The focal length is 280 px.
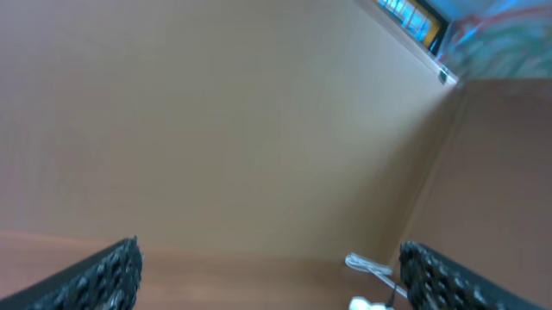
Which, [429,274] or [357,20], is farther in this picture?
[357,20]

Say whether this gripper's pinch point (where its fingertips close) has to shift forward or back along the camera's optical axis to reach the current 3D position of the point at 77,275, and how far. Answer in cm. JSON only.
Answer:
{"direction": "back", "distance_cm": 2.8}

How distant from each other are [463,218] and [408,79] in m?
0.484

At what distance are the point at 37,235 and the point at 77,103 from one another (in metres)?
0.267

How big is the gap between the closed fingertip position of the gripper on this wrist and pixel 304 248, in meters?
0.825

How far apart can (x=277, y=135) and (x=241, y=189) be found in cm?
16.6

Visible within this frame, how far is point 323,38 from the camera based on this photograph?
27.67 inches

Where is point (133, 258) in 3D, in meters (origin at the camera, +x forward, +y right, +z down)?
(0.091, -0.047, 0.034)

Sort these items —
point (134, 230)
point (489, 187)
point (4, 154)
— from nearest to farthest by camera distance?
point (4, 154), point (134, 230), point (489, 187)

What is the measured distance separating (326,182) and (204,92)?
0.440 m

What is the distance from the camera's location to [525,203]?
777mm

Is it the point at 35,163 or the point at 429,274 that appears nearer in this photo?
the point at 429,274

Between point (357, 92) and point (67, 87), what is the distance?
681 mm

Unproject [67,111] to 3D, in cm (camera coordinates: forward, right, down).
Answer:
(50.3, -38.0, -8.1)

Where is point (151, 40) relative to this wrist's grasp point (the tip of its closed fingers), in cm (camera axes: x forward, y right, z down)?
(43.8, -24.0, -25.7)

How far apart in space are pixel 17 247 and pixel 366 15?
0.916 m

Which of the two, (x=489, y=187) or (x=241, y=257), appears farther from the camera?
(x=489, y=187)

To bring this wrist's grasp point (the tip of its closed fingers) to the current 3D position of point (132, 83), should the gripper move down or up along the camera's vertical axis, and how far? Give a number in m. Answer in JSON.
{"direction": "up", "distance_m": 0.174}

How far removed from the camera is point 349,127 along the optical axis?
0.823 m

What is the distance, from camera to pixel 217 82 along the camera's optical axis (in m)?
0.612

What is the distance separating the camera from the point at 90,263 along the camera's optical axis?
0.072 metres

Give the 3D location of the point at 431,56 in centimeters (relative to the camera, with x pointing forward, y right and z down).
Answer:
(90.6, 50.6, -32.6)

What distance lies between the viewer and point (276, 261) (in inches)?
31.43

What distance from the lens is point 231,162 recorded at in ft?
2.227

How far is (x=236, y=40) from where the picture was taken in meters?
0.606

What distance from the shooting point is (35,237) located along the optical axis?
1.719 feet

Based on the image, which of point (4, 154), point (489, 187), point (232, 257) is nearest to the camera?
point (4, 154)
